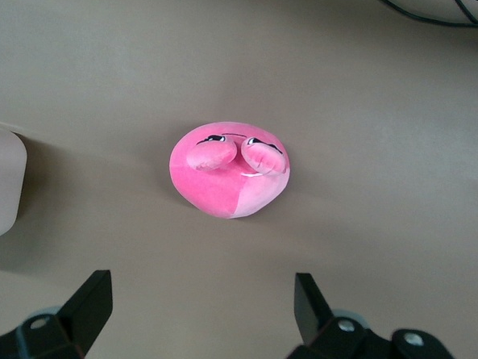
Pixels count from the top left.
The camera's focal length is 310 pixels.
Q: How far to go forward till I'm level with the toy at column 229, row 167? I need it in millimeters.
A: Approximately 249 mm.
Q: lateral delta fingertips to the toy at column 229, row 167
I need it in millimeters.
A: It's 16 mm right.
